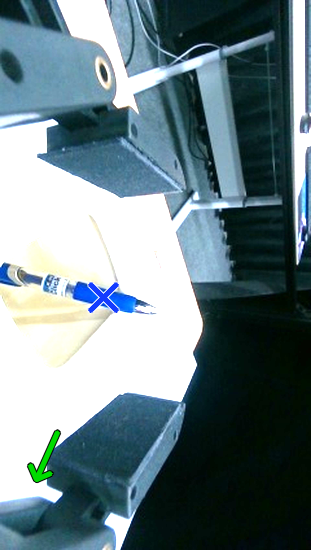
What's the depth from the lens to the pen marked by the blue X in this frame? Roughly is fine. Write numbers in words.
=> seventeen centimetres
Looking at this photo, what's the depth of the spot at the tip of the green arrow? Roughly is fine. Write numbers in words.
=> twenty-seven centimetres
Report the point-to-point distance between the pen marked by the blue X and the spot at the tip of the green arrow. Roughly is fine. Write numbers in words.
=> twenty-two centimetres
